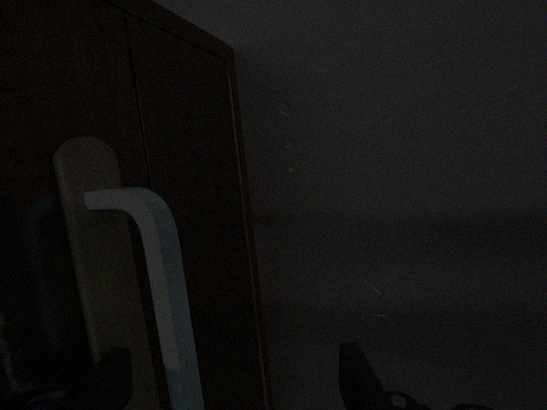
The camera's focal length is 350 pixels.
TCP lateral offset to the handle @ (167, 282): 2 cm to the left
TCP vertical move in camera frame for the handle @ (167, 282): Up
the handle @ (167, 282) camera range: 13 cm
